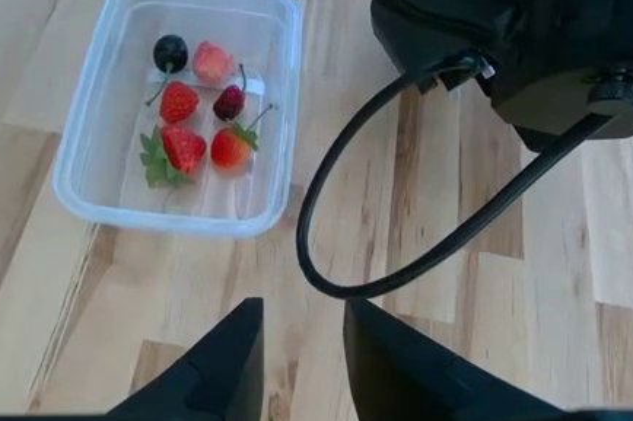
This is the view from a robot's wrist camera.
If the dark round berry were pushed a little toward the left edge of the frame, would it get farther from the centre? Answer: Yes
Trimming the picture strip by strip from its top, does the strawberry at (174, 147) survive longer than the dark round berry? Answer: Yes
